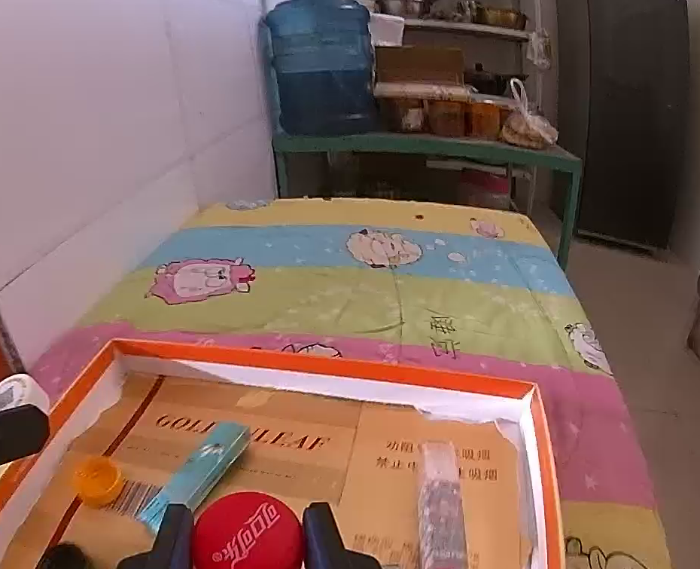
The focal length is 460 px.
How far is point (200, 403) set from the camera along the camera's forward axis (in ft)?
0.961

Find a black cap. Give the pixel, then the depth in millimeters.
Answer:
(67, 568), 164 millimeters

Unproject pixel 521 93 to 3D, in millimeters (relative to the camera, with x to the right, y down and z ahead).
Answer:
(477, -530, 1118)

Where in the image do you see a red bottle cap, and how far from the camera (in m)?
(248,553), 0.095 m

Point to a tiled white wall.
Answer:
[74,120]

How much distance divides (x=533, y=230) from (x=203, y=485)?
21.93 inches

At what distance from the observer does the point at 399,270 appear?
18.88 inches

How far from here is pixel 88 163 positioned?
43.7 cm

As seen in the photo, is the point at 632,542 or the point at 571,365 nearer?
the point at 632,542

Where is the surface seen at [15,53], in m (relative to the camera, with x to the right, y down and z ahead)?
(-0.281, -0.240, 0.309)

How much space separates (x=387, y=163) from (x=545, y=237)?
77.9cm

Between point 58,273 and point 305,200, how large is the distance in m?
0.393

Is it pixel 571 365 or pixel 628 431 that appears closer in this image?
pixel 628 431

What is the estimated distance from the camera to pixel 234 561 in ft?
0.302

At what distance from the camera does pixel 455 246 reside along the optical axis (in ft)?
1.795

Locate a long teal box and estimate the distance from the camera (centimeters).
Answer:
(199, 470), 22.5 centimeters

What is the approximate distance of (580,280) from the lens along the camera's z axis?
5.527 ft

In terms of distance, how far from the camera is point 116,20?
466 millimetres

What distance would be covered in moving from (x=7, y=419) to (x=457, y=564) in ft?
0.644

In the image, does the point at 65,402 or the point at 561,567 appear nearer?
the point at 561,567

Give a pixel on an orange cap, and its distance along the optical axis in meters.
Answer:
[97,478], 0.217 meters

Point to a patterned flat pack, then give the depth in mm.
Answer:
(439, 512), 201 mm

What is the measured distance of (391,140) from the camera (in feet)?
3.806
